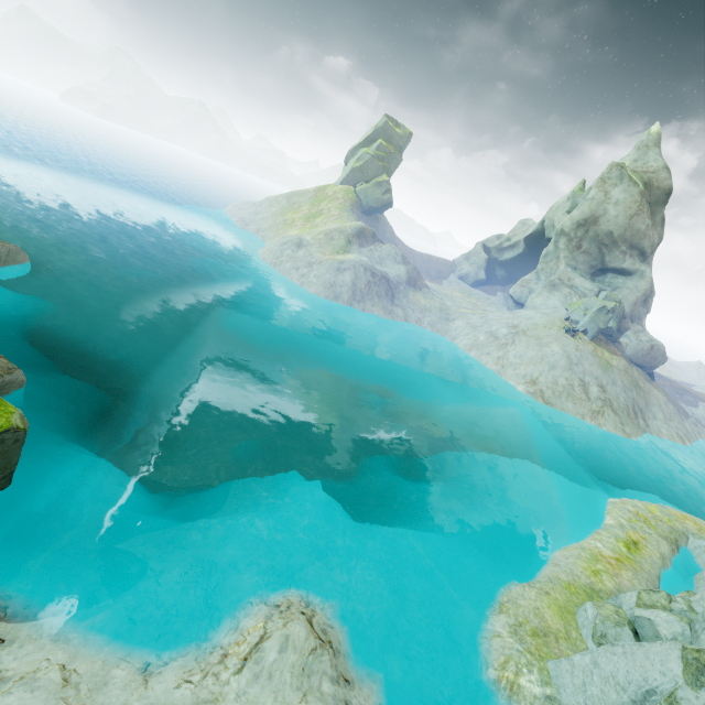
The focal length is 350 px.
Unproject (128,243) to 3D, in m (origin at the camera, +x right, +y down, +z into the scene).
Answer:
(-34.24, -16.57, 53.84)

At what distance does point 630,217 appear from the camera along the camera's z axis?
46188 mm

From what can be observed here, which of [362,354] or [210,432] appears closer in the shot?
[210,432]

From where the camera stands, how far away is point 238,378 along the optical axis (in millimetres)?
31641

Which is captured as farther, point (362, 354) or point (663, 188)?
point (663, 188)

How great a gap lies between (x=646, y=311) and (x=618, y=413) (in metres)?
21.1

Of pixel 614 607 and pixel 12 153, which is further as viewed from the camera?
pixel 12 153

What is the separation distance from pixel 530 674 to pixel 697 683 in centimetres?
406

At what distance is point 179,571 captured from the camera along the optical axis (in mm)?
10562

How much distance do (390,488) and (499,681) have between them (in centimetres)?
1086

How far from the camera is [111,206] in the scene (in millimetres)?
57625

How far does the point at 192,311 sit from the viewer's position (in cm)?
3803

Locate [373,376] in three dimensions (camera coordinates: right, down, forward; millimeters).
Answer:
(2144, 2364, 35188)

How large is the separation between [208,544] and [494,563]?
11631 millimetres

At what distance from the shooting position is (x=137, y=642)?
8500 millimetres

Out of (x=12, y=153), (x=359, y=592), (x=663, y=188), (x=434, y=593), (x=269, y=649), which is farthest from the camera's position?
(x=12, y=153)

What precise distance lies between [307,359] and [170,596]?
26.0 metres

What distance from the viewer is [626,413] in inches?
1462

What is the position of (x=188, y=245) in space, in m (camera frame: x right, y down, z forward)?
(-25.19, -16.54, 54.28)

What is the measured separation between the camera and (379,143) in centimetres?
6312

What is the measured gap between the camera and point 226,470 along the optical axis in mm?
19719

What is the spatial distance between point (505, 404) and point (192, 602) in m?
31.6

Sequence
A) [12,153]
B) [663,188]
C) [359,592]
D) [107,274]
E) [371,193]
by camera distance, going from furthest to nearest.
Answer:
1. [12,153]
2. [371,193]
3. [663,188]
4. [107,274]
5. [359,592]
